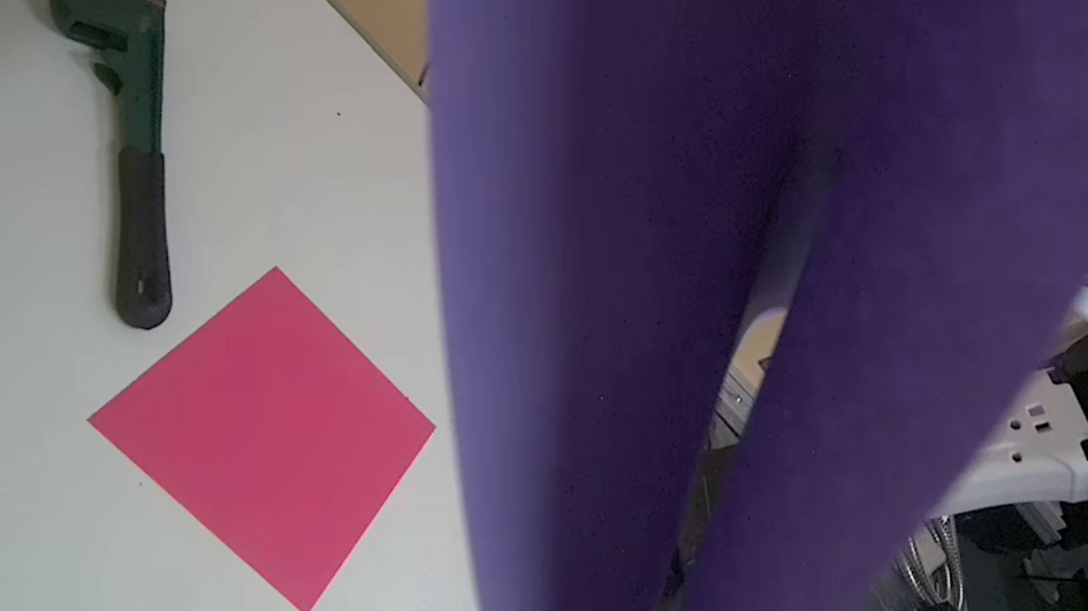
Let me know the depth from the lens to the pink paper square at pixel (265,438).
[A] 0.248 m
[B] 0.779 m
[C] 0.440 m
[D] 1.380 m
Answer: C
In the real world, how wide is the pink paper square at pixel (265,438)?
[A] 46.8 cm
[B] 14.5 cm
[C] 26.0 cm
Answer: B
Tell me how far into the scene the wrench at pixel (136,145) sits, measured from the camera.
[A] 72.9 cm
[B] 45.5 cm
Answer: B
